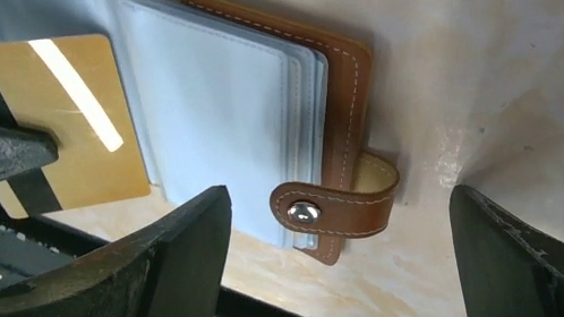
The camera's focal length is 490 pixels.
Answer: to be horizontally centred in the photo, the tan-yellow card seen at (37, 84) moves right.
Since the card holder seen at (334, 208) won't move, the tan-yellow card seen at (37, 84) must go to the right in the image to meet it.
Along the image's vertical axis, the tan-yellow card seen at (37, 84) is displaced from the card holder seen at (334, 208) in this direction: up.
